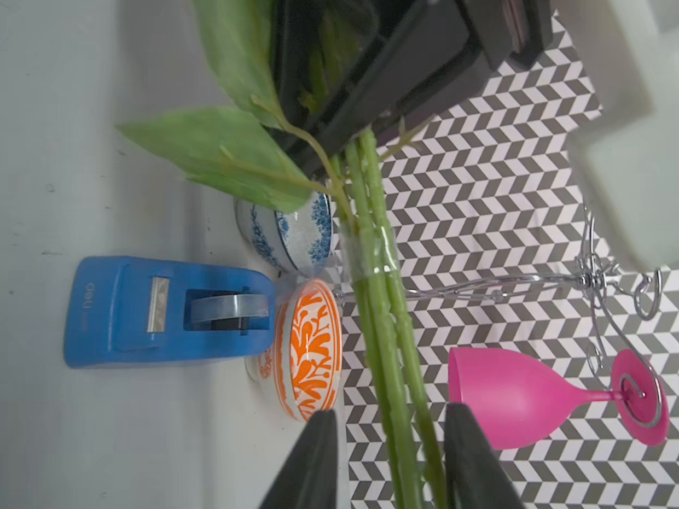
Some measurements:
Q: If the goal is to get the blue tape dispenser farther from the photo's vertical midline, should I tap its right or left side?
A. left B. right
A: B.
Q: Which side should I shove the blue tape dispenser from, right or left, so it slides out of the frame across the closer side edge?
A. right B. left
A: A.
